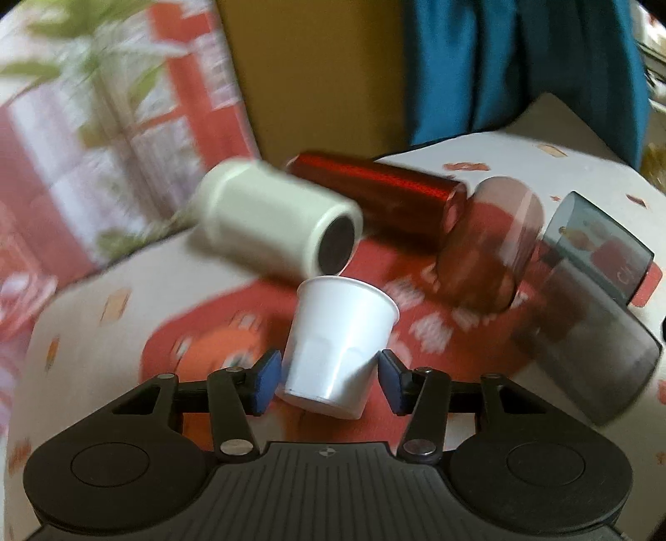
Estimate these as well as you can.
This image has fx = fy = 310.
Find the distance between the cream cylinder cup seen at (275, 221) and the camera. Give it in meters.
About 0.223 meters from the camera.
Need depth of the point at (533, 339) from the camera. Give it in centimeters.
About 17.3 centimeters from the camera.
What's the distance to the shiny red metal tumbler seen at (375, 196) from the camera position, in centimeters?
Estimated at 26.8 centimeters.
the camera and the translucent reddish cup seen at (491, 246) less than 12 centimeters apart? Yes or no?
No.
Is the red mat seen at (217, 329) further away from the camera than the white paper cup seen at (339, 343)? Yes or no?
Yes.
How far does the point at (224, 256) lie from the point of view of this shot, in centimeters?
Roughly 30.9 centimeters from the viewpoint.
